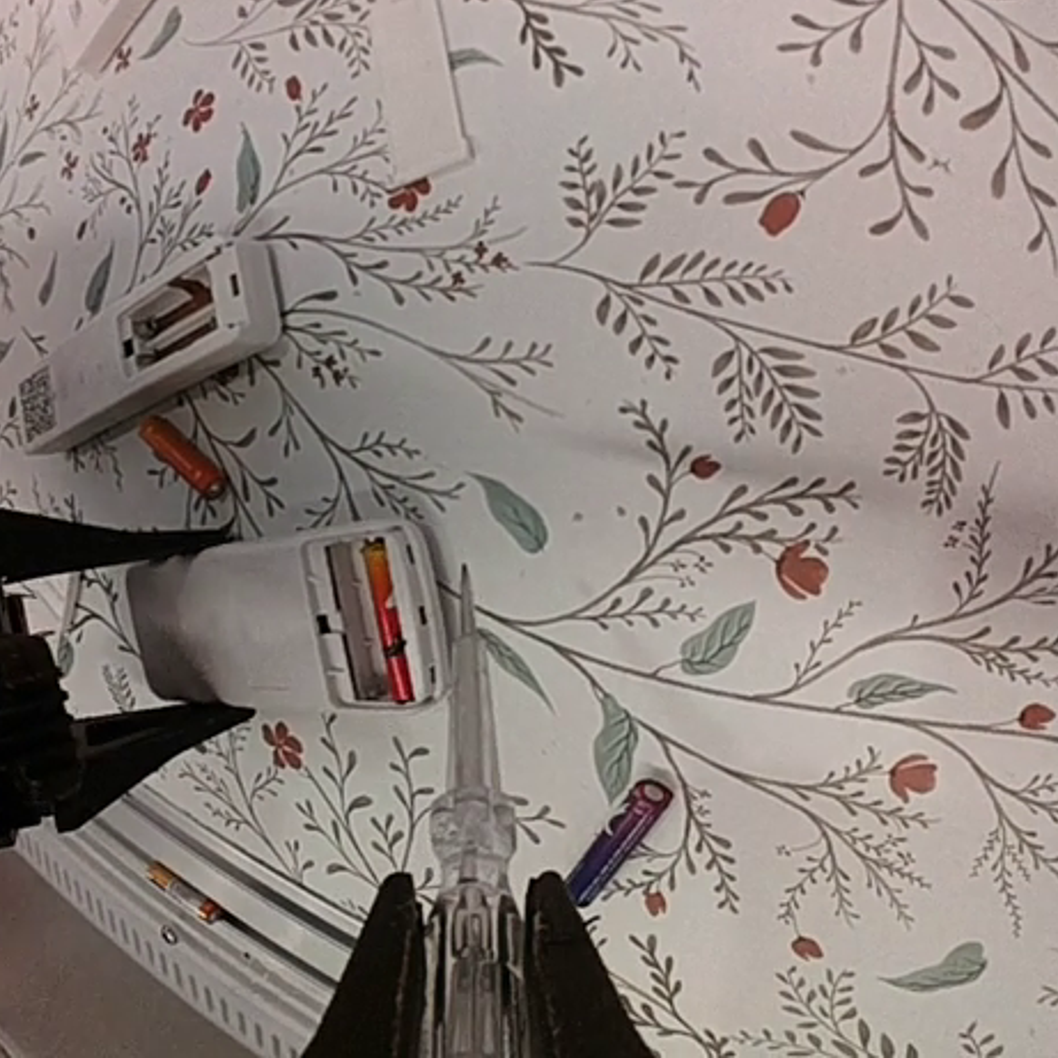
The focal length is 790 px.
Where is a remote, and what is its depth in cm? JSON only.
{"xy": [244, 627], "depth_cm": 23.3}
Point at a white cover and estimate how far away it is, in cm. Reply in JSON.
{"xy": [418, 83], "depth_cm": 20.0}
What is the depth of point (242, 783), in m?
0.27
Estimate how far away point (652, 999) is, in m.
0.19
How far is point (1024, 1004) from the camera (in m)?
0.14
